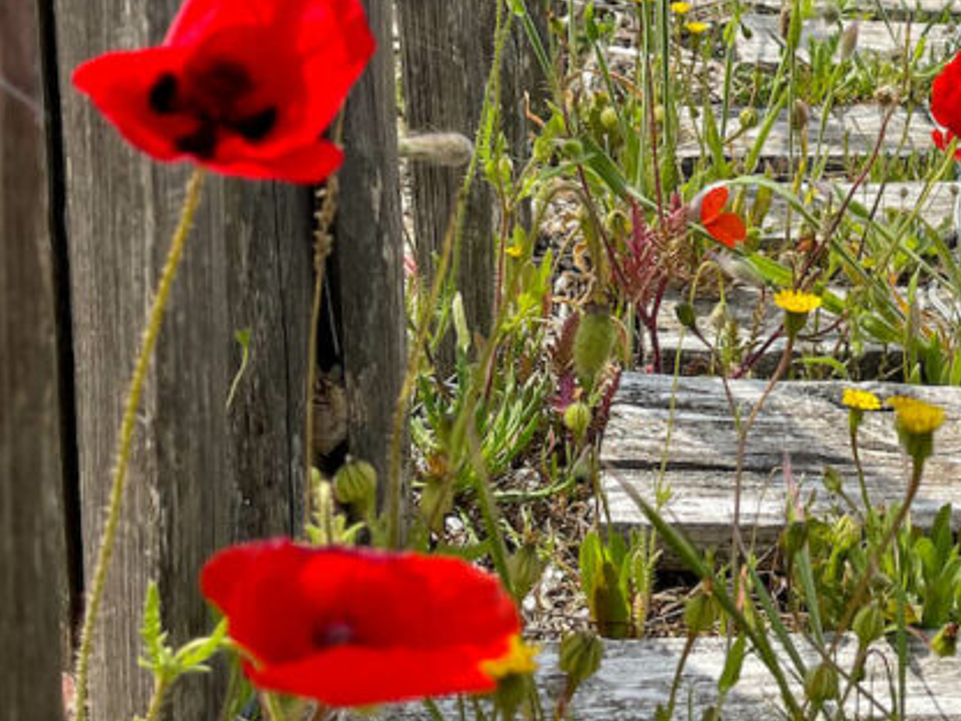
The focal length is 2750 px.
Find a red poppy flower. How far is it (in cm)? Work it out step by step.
Pixel: (361, 620)
Edge pixels: (209, 599), (518, 641)
Apparent size = √((518 − 209)² + (641 − 599)²) = 312 px
True size ≈ 5.8 cm
Depth = focal length × true size ÷ apparent size = 2750 × 5.8 ÷ 312 = 51.1 cm
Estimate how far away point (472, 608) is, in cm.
50.9
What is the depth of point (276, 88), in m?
0.56
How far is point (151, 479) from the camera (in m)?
0.69
